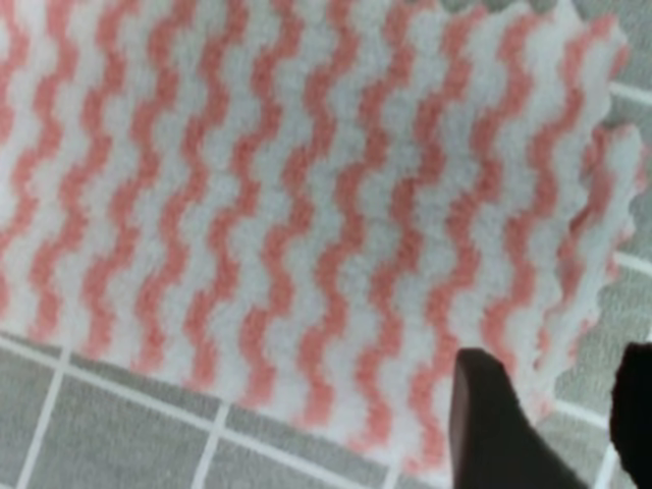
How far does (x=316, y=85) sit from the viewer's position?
0.16m

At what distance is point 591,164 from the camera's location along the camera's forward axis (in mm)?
150

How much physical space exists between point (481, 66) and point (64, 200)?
0.12m

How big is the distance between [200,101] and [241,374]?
7.3 centimetres

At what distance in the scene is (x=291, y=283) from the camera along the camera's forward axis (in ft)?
0.52

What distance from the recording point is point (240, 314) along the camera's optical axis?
161 millimetres

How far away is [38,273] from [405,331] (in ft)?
0.33

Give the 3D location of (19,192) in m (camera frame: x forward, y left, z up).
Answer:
(0.174, 0.082, 0.020)

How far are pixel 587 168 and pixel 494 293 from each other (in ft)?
0.12

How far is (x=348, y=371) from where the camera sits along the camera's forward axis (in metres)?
0.16

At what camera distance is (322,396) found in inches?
6.17

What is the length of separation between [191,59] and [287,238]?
55 millimetres

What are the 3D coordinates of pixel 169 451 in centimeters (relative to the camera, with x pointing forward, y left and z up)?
(17.0, 3.9, -5.2)

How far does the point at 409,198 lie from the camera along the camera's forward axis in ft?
0.51

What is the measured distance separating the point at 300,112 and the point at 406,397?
0.254 feet

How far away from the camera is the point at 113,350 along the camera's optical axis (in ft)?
0.55

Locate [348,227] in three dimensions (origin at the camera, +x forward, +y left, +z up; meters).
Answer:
(0.158, -0.009, 0.009)

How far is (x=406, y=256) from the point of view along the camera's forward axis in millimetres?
155
